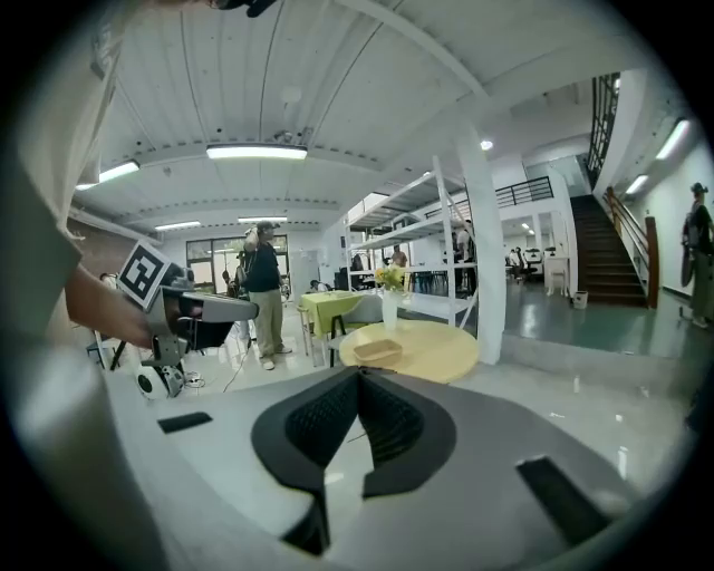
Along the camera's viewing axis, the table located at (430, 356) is 0.56 metres out.
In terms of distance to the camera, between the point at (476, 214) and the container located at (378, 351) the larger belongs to the point at (476, 214).
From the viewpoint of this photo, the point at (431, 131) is 1.64 metres away.
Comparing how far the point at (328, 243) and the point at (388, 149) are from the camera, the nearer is the point at (388, 149).
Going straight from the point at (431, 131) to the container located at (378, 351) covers 2.60 metres.
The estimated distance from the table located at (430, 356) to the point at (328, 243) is 5.36 metres.
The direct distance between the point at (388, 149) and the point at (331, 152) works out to 0.88 metres.
